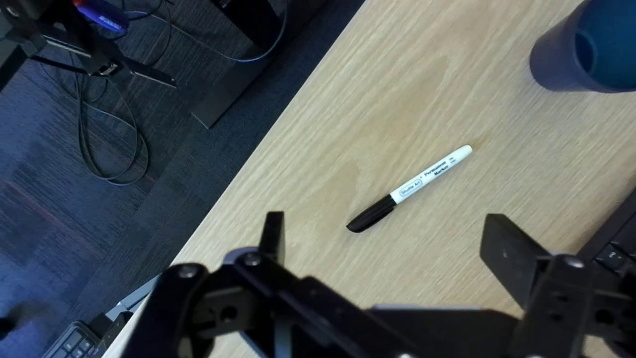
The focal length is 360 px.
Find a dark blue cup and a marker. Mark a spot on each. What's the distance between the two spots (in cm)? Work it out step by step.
Dark blue cup: pixel (584, 52), depth ~ 26.1 cm
Marker: pixel (378, 210), depth ~ 35.6 cm
Difference across the image ~ 17.8 cm
Depth difference = 35.6 - 26.1 = 9.5 cm
Total distance = sqrt(difference across the image**2 + depth difference**2) = sqrt(17.8**2 + 9.5**2) = 20.2 cm
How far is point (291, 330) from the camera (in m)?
0.094
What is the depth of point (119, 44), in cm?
113.1
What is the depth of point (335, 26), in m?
1.054
